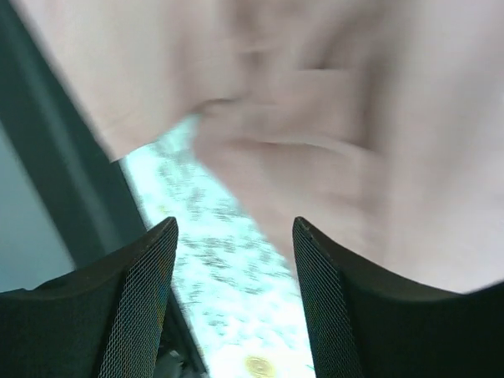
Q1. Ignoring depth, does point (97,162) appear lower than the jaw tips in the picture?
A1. no

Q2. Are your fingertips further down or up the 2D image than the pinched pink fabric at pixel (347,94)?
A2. down

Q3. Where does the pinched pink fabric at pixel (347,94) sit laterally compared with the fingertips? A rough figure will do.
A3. 3in right

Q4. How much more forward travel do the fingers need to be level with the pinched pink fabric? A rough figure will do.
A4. 3in

